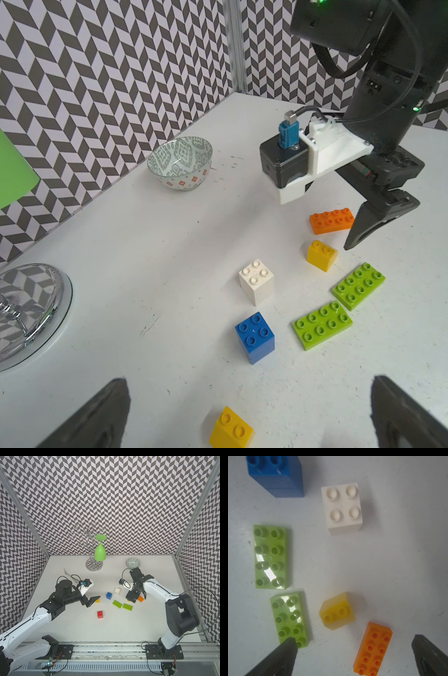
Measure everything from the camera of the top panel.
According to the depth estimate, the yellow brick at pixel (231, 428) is 22.5 cm from the camera.
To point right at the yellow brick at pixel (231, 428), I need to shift 0.3 cm left and 15.6 cm down.
